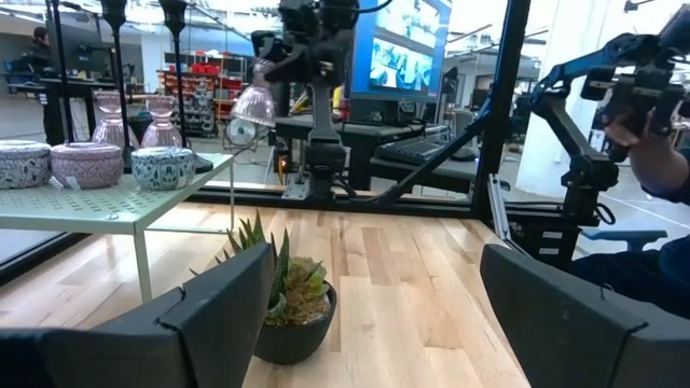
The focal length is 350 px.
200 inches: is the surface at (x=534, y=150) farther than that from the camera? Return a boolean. false
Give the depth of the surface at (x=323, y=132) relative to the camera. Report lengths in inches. 28.0 inches
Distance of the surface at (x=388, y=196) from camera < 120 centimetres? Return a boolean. true
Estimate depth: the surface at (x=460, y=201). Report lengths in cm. 86.0 centimetres
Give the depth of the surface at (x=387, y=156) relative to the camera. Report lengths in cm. 112.4 centimetres
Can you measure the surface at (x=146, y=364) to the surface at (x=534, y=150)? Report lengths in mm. 3556 millimetres
